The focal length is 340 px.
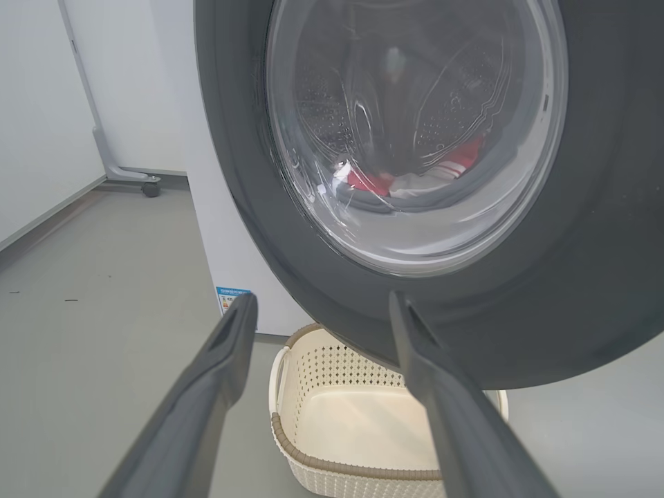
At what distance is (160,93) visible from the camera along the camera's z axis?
90.6 cm

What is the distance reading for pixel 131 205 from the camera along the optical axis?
943 millimetres

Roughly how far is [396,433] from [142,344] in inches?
17.62

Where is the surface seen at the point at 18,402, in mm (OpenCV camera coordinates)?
(-458, 225, 450)

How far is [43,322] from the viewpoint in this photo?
56.8 centimetres

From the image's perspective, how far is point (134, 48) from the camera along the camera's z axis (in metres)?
0.841

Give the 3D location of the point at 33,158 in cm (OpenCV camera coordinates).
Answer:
(-72.6, -22.3, 78.4)

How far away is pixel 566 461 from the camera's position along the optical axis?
19.82 inches

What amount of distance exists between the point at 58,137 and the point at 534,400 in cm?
123.4

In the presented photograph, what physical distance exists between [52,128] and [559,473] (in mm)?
1273

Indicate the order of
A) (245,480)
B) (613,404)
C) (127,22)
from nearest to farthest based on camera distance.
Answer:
(245,480) → (613,404) → (127,22)

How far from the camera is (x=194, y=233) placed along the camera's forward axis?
870mm

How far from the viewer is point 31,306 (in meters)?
0.593

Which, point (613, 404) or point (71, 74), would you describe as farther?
point (71, 74)

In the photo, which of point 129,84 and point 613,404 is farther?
point 129,84

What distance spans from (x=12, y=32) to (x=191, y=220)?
55.2 centimetres

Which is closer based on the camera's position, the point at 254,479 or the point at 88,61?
the point at 254,479

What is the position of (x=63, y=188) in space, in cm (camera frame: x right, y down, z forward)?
(-73.0, -16.6, 88.7)

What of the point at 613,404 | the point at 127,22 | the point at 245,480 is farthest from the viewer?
the point at 127,22

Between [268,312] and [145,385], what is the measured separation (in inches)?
8.72

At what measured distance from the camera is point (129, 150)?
1004 mm

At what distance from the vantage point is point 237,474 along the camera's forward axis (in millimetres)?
430

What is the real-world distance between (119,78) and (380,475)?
3.535 feet
